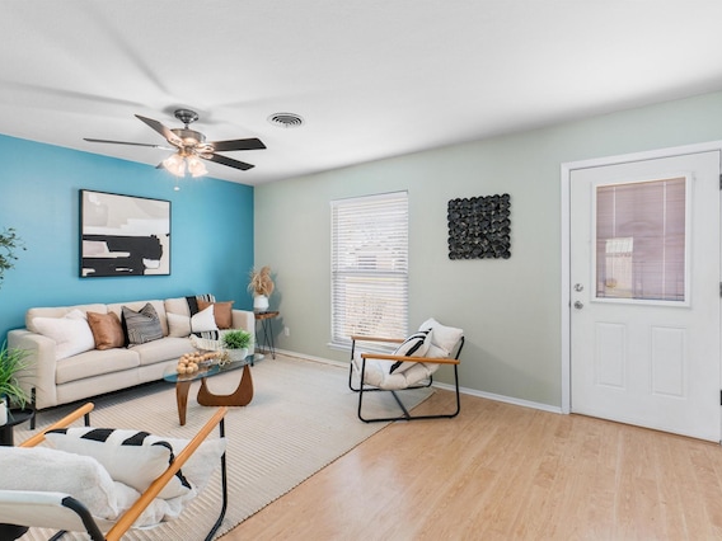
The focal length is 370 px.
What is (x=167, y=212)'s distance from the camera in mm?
4714

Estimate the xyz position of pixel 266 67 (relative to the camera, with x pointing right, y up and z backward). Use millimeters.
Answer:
(-598, 1281, -2359)

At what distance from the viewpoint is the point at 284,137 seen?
11.9ft

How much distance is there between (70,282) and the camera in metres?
3.95

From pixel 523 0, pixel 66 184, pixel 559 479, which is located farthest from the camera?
pixel 66 184

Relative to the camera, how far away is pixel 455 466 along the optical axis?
7.98 ft

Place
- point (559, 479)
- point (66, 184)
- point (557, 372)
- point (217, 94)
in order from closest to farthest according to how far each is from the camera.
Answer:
1. point (559, 479)
2. point (217, 94)
3. point (557, 372)
4. point (66, 184)

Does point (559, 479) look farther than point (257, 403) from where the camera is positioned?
No

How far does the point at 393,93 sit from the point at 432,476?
2.62 m

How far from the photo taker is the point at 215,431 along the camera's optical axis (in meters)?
2.93

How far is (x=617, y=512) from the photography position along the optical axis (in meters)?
1.99

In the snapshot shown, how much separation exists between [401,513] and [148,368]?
292cm

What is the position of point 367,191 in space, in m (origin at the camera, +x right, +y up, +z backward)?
(0.09, 0.97, -4.54)

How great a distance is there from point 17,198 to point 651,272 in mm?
5636

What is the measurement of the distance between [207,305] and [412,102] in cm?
343

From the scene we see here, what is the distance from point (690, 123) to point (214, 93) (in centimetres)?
349

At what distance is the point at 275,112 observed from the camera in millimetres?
3035

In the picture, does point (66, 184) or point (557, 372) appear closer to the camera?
point (557, 372)

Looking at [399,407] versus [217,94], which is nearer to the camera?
[217,94]

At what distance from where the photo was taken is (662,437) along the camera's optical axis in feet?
9.20

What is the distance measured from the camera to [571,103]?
288 centimetres

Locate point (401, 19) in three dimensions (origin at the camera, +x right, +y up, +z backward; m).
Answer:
(0.21, 1.29, -1.92)

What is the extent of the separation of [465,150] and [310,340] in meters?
3.10
